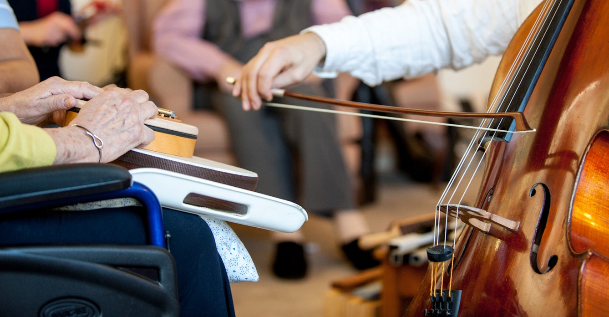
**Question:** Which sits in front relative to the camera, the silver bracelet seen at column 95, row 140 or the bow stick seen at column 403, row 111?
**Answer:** the silver bracelet

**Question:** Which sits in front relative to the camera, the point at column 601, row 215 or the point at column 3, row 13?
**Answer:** the point at column 601, row 215

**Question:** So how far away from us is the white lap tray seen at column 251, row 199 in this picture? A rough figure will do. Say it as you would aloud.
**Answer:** one hundred seventeen centimetres

